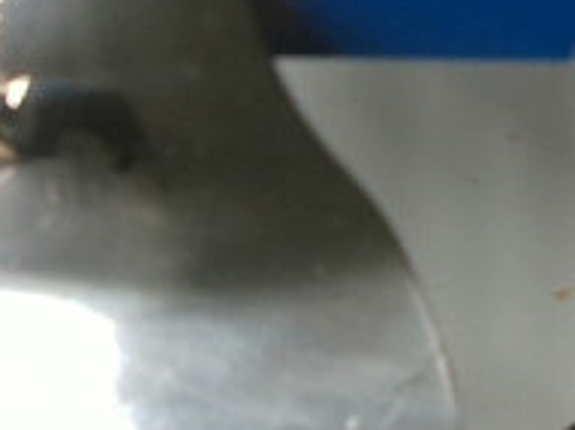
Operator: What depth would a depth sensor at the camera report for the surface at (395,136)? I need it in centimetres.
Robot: 13.8cm or so.
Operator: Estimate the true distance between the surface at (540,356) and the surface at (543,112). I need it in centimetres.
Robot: Estimated: 4.7cm.
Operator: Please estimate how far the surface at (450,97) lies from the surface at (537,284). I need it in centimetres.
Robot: It's about 3.8cm.
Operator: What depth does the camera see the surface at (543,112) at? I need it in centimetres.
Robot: I'd estimate 13.6cm.
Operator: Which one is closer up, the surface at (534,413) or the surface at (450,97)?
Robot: I'd say the surface at (450,97).
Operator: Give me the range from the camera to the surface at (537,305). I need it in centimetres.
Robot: The surface at (537,305) sits about 15.4cm away.
